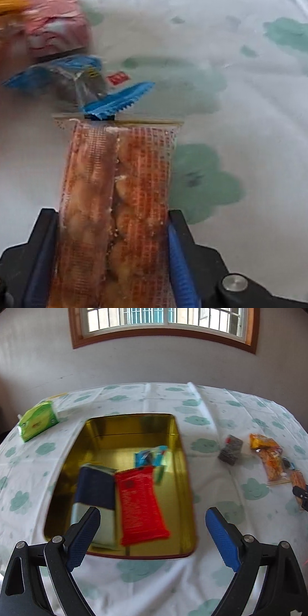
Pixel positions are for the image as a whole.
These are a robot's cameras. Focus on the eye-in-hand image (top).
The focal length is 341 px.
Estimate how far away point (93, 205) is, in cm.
11.2
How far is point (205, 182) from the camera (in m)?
0.14
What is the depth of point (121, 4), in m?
0.22
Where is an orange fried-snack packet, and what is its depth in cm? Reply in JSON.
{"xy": [116, 216], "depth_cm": 11.1}
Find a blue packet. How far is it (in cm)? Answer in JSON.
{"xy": [72, 78], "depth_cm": 15.7}
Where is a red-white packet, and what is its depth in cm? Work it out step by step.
Location: (58, 23)
Edge pixels: (25, 29), (86, 17)
Size in the image = sqrt((86 - 25)^2 + (29 - 17)^2) = 62 px
True size: about 3.1 cm
Distance = focal length * true size / size in the image = 341 * 3.1 / 62 = 17.1 cm
